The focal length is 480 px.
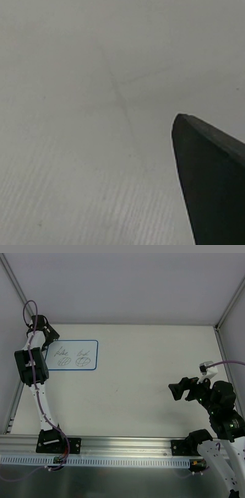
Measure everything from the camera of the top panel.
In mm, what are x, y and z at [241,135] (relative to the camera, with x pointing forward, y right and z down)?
(390, 90, 8)

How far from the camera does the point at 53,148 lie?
0.399 metres

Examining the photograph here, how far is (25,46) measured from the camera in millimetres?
427

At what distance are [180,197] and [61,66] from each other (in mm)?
146

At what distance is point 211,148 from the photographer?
126 millimetres

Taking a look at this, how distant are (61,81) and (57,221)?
117 millimetres

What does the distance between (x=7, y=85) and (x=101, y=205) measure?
132 mm

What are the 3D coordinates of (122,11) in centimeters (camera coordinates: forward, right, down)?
(42.7, 0.0, -9.9)

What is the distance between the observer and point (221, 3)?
42.1 cm

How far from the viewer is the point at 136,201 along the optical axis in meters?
0.383

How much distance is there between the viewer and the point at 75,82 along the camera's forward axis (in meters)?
0.413

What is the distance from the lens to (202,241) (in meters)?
0.135

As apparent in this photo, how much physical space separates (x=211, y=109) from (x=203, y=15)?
3.30 inches

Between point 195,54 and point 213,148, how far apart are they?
29.6cm

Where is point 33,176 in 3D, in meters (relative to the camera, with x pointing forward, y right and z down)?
(0.395, -0.073, 0.044)

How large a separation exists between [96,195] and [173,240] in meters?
0.065

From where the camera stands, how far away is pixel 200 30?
0.416m

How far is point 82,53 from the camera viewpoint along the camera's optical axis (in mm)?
419
